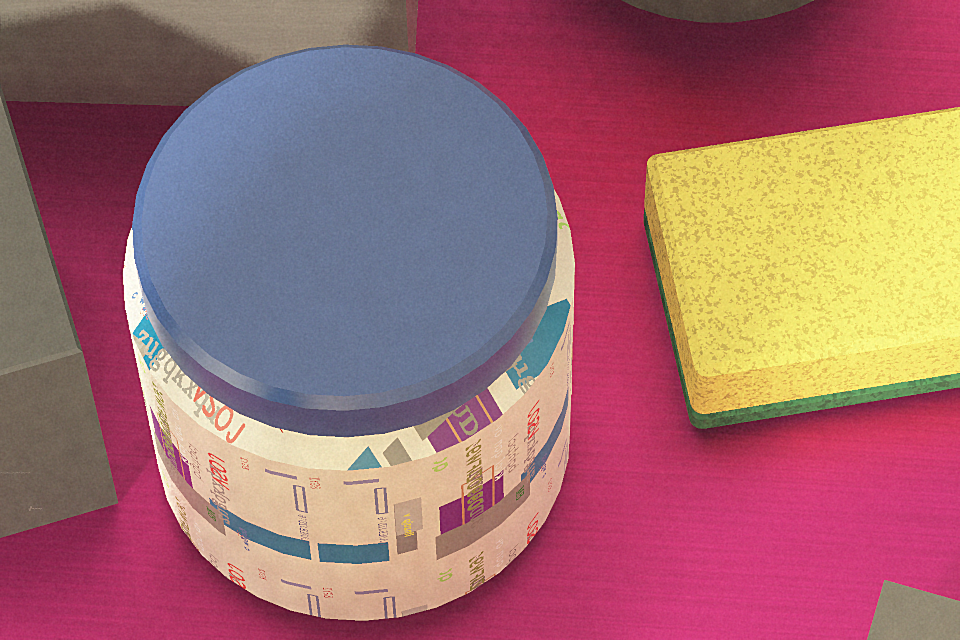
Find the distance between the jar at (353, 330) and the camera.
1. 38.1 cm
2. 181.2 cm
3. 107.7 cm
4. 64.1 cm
4.
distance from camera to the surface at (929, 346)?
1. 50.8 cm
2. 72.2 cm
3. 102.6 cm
2.
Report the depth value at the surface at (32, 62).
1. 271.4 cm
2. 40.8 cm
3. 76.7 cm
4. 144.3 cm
3.
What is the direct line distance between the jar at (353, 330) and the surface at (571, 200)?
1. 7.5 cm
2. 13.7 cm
2.
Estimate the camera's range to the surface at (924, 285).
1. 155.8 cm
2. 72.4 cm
2.
